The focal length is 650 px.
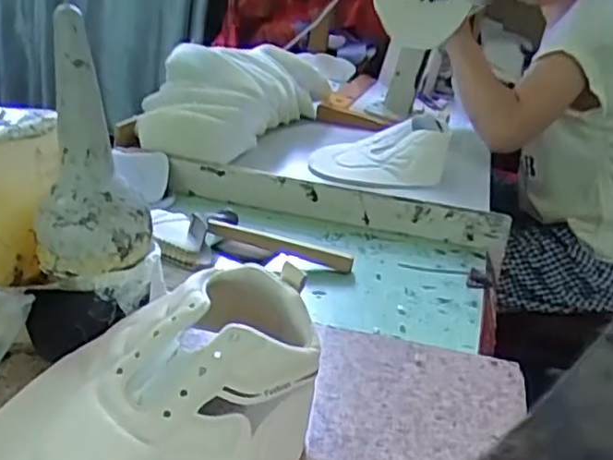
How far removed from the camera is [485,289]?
2.341 ft

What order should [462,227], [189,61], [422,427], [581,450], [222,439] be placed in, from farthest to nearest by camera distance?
[189,61]
[462,227]
[422,427]
[222,439]
[581,450]

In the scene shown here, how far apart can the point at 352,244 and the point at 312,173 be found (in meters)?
0.180

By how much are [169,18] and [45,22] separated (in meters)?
0.407

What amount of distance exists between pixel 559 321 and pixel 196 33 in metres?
1.372

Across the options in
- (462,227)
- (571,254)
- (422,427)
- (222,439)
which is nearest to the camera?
(222,439)

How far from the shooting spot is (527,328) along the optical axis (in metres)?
1.286

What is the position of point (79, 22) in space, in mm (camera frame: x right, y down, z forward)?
(-155, -142, 444)

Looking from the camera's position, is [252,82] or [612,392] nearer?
[612,392]

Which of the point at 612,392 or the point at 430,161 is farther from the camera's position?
the point at 430,161

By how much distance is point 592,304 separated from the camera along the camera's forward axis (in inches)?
47.67

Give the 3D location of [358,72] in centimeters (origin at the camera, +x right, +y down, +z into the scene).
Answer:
(12.3, -37.3, 155.1)

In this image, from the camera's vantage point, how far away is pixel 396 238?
818 millimetres

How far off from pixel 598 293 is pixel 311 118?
61.4 centimetres

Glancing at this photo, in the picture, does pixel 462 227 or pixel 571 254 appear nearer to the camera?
pixel 462 227

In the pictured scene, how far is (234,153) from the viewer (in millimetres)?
935

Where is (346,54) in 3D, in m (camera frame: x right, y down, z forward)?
(0.092, -0.403, 1.508)

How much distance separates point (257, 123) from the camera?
94.9 cm

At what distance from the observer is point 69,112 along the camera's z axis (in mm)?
463

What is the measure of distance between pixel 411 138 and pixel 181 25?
50.90 inches

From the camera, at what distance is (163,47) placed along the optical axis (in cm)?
201.6

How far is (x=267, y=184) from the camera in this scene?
0.835 m

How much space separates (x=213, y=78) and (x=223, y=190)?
0.168 m
